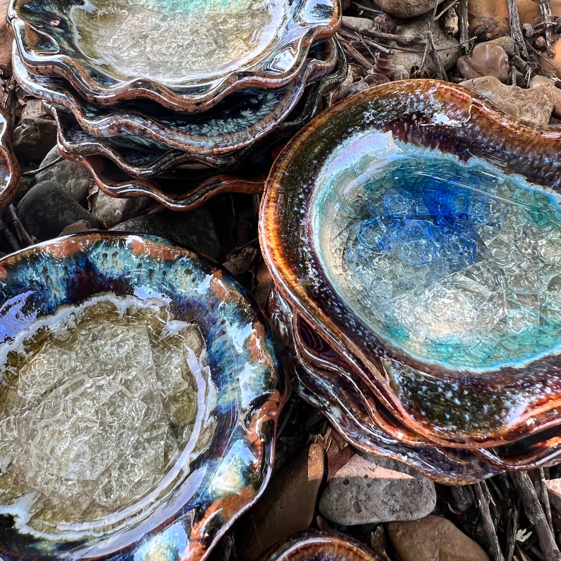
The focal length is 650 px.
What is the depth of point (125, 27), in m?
0.26
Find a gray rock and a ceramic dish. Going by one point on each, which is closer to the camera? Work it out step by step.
Gray rock: at (376, 493), depth: about 25.4 cm
Ceramic dish: at (190, 128), depth: about 22.2 cm
Comparison: 22.2 < 25.4
Closer to the camera: ceramic dish
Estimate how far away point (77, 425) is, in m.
0.23
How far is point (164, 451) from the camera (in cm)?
22.5
